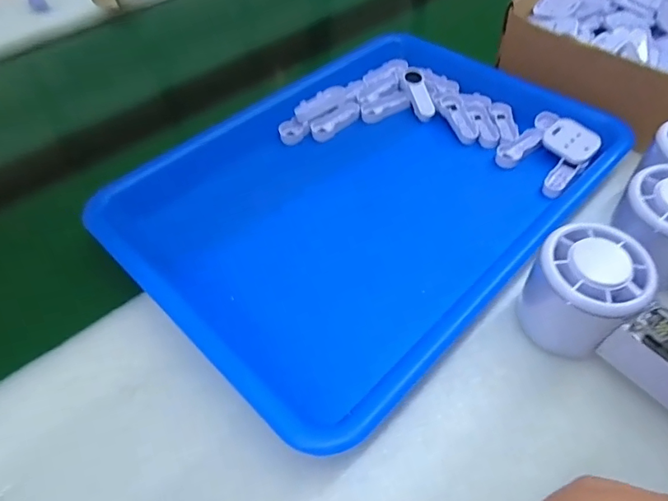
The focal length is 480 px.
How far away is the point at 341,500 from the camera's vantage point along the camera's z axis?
236mm

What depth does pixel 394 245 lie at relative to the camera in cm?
33.8

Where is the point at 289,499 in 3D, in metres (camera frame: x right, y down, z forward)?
(-0.022, 0.122, 0.240)

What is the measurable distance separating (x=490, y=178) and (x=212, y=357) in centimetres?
23.9

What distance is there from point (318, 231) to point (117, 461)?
0.186 m

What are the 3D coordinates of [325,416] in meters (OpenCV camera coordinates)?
(-0.004, 0.083, 0.244)

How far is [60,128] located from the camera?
0.706m

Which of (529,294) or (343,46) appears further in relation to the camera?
(343,46)

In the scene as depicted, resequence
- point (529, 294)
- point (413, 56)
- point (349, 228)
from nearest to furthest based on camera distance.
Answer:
1. point (529, 294)
2. point (349, 228)
3. point (413, 56)

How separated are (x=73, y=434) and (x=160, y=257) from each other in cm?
10.9

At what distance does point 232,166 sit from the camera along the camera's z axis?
391mm

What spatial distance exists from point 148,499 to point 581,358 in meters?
0.239

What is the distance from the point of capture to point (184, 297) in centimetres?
29.3

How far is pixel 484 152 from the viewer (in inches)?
15.16

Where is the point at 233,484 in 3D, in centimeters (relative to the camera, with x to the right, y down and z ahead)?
(-5.0, 11.8, 24.8)

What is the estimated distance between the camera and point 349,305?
308 mm

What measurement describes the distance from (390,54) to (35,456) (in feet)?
1.368

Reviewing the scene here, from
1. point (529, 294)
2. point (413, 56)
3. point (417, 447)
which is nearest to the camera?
point (417, 447)

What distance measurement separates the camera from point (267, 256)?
0.333 m

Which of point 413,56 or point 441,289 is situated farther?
point 413,56

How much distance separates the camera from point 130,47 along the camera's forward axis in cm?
73.7

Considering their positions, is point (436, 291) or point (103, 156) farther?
point (103, 156)

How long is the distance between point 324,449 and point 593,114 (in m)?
0.321
